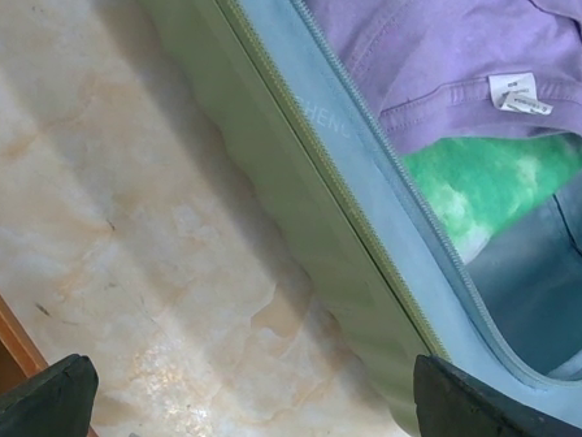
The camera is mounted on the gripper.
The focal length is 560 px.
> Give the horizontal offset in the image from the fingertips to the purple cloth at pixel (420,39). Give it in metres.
0.081 m to the right
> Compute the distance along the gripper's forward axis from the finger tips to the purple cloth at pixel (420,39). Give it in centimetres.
18.9 cm
